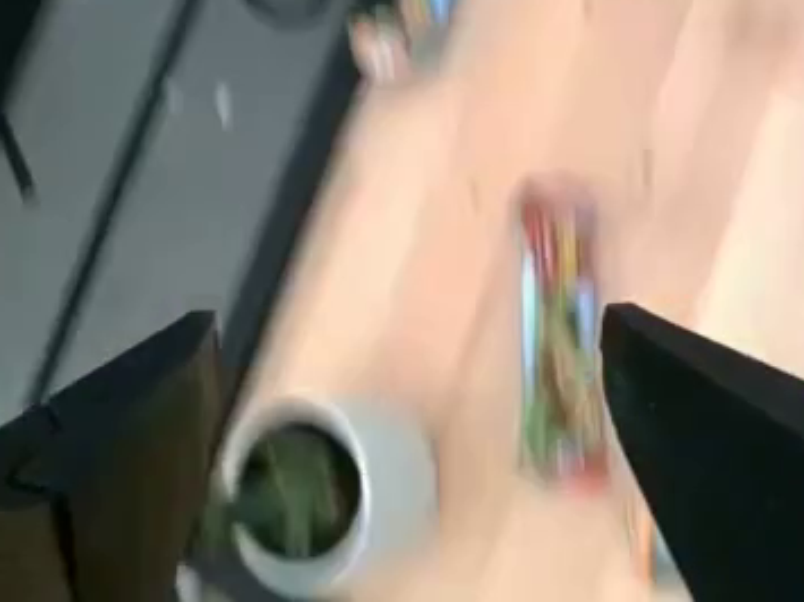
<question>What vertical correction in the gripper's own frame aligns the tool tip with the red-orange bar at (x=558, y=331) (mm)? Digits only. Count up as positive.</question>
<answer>-108</answer>
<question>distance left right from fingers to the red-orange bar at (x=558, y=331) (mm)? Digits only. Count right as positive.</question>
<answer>+86</answer>
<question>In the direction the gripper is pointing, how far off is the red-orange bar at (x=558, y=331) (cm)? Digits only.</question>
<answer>19</answer>
